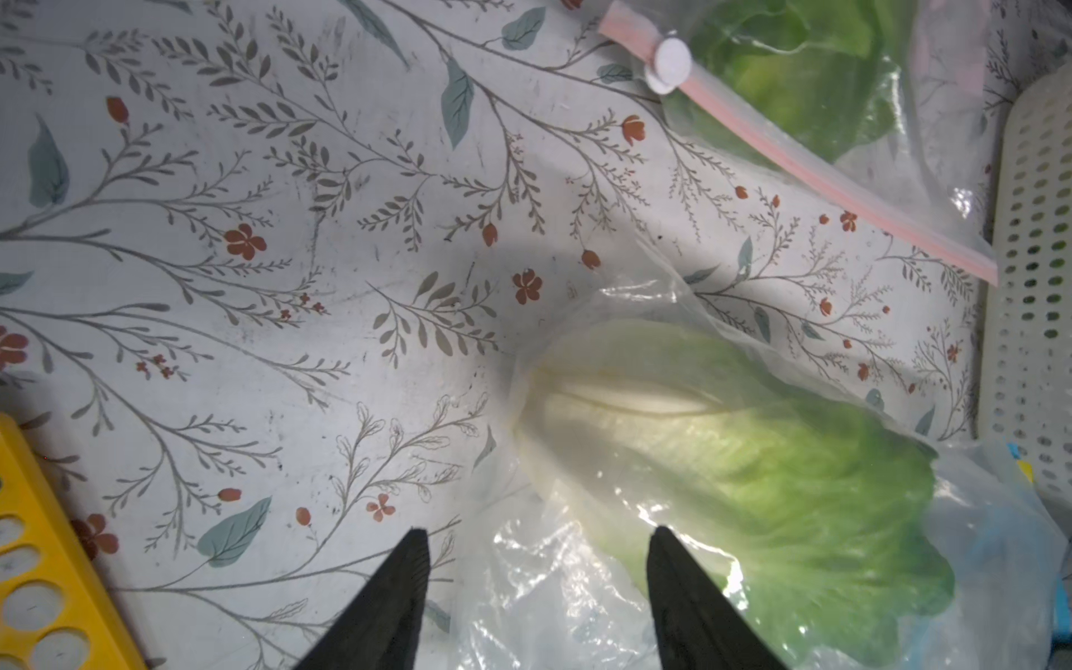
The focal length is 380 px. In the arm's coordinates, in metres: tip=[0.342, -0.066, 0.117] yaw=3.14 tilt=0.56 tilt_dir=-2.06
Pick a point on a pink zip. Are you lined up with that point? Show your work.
Pink zip: pixel (813, 168)
Spot straight below the gripper: (479, 445)
Offset right in the image ≈ 0.146 m
Offset up in the image ≈ 0.124 m
Image right, in the arm's axes = (cos(yaw), sin(yaw)) = (cos(3.14), sin(3.14)) = (-1.000, 0.002)
Image up, in the arm's axes = (-sin(yaw), cos(yaw)) = (-0.002, -1.000)
Move = offset right × image right + offset up × image up = 0.146 × (-1.000, 0.002) + 0.124 × (-0.002, -1.000) = (-0.146, -0.124) m
Target = tip + move = (0.342, -0.066) + (-0.146, -0.124) = (0.196, -0.190) m
Length of the move = √((-0.146)² + (-0.124)²) = 0.192 m
Lined up (within 0.02 m)? 0.192 ≥ 0.02, so no
